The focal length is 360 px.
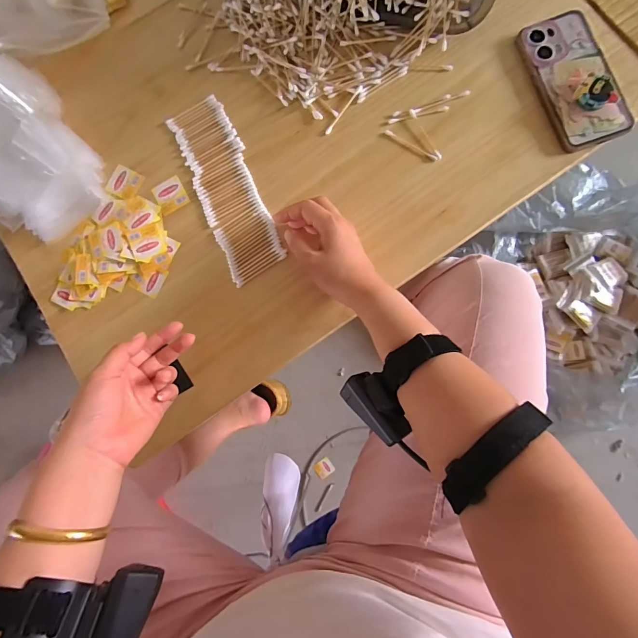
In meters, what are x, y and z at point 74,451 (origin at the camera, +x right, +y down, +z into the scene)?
(-0.191, 0.104, 0.285)

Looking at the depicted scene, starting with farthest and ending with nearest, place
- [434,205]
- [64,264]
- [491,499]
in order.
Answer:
1. [64,264]
2. [434,205]
3. [491,499]

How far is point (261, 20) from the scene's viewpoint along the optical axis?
1.477 feet

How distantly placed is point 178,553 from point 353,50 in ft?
2.107

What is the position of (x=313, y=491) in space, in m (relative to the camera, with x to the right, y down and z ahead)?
(-0.013, 0.422, 0.888)

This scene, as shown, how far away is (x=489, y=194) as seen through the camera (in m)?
0.418

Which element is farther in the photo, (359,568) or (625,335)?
(625,335)

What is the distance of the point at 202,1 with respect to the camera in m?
0.480

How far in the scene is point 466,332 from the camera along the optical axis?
37.0 cm

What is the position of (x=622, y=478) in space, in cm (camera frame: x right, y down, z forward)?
(71.7, 37.5, 84.4)

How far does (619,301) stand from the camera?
732mm

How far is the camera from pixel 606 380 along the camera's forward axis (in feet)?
2.400

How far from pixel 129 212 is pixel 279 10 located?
313 millimetres

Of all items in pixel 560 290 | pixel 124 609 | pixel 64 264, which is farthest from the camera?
pixel 560 290

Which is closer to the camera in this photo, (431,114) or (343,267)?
(343,267)

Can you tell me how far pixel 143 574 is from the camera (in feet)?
0.895

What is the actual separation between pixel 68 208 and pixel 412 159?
1.439ft

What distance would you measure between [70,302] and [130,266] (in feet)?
0.305

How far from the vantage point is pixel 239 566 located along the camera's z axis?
0.414m

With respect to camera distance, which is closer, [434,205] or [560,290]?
[434,205]

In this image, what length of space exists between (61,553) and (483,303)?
415mm

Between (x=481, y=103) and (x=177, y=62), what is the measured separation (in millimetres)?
395

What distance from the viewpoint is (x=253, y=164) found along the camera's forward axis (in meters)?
0.454
